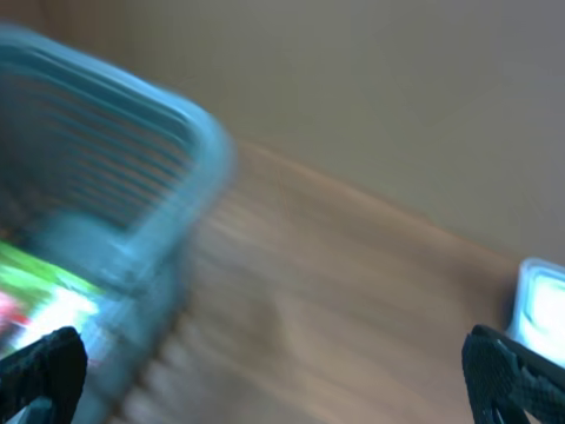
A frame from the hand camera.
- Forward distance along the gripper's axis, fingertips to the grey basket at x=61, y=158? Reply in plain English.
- The fingertips would draw even with the grey basket after a forward move of 35.2 cm.
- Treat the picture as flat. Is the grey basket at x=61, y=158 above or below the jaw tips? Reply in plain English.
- The grey basket at x=61, y=158 appears above the jaw tips in the picture.
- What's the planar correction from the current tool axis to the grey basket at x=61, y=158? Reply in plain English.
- The sideways and vertical offset from the gripper's axis to the grey basket at x=61, y=158 is 25.0 cm to the left and 6.5 cm down.
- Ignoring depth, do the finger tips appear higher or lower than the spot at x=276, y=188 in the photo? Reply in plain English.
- The finger tips are lower in the photo.
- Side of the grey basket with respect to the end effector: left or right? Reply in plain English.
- The grey basket lies to the gripper's left.
